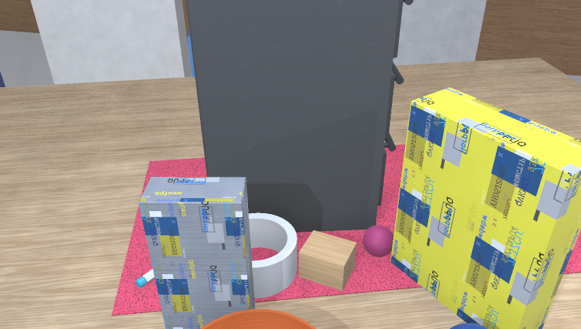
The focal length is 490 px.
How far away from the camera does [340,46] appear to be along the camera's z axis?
0.535 m

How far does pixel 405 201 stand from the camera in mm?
558

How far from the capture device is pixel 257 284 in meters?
0.560

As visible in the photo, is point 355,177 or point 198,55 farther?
point 355,177

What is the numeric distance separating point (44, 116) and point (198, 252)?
2.230 feet

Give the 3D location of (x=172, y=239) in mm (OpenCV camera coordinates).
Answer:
(-108, 69, 454)

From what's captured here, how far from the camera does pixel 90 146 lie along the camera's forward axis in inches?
34.56

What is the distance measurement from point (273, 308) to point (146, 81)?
731 mm

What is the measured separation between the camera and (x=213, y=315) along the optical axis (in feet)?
1.667

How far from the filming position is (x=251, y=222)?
0.622m

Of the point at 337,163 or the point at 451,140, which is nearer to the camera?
the point at 451,140

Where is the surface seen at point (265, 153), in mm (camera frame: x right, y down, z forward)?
(-30, -13, 602)

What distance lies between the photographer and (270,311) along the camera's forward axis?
49.2cm

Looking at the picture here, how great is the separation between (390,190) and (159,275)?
395 mm

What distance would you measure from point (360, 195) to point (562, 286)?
26.0cm

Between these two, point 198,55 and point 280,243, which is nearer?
point 198,55

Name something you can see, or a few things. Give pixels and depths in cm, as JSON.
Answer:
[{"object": "ball", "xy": [378, 240], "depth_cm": 60.4}, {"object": "box", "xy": [199, 247], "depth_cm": 45.9}, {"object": "block", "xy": [327, 260], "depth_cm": 56.8}]

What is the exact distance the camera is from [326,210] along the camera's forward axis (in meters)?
0.653
